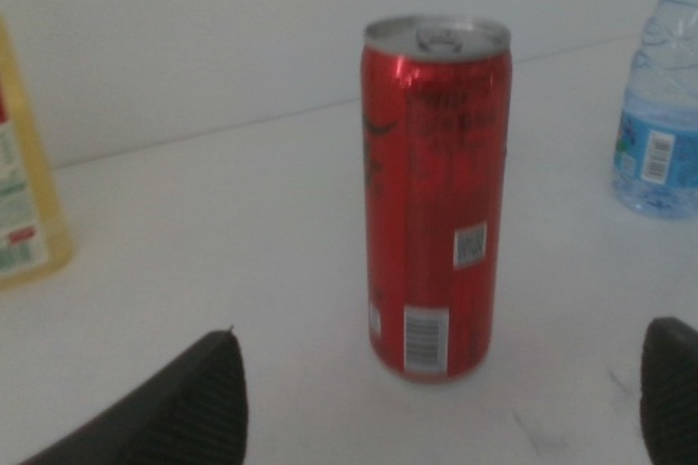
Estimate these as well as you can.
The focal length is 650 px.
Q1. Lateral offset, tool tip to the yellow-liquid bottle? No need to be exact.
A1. Close to 21 cm to the left.

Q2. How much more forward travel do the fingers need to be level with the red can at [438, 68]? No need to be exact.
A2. I'd say 12 cm.

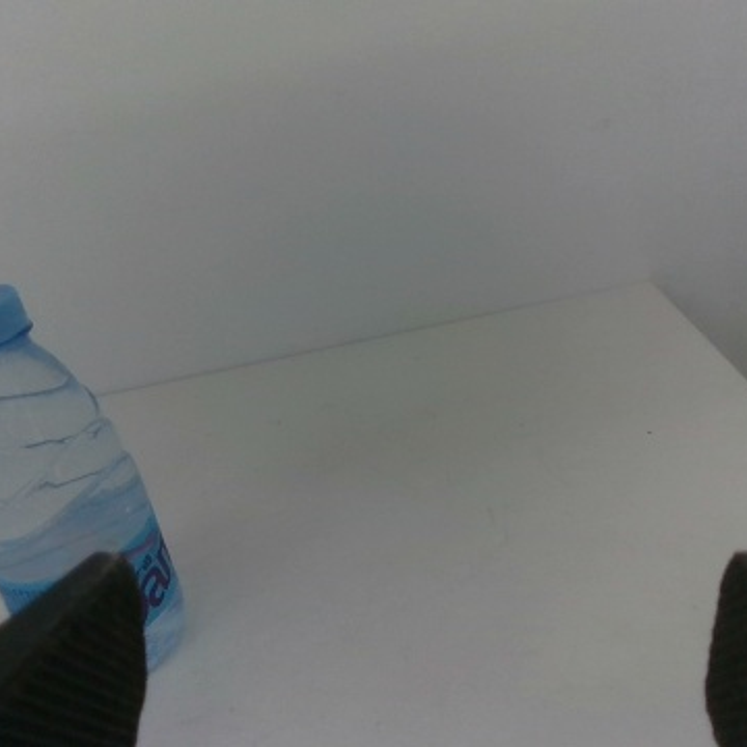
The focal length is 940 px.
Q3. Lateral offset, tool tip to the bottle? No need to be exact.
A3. Close to 12 cm to the left.

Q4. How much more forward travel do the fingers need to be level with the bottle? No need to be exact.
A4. I'd say 20 cm.

